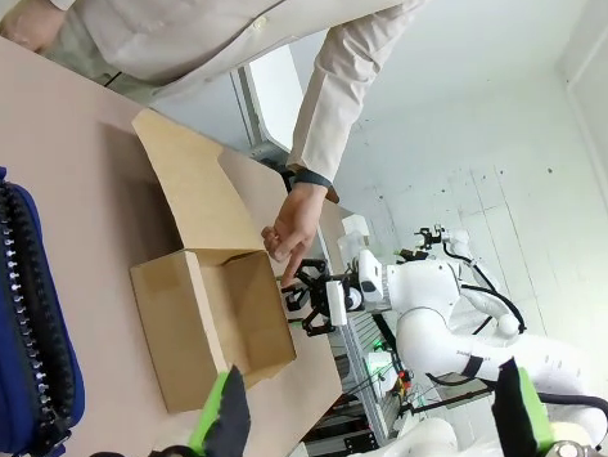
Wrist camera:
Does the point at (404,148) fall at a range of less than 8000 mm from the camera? Yes
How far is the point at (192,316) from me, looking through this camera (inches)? It's 20.2 in away.
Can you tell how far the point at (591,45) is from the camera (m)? 2.371 m, roughly.
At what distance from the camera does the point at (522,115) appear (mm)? Its depth is about 3099 mm.
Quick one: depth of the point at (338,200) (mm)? Its depth is about 3389 mm.
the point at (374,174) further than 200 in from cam No
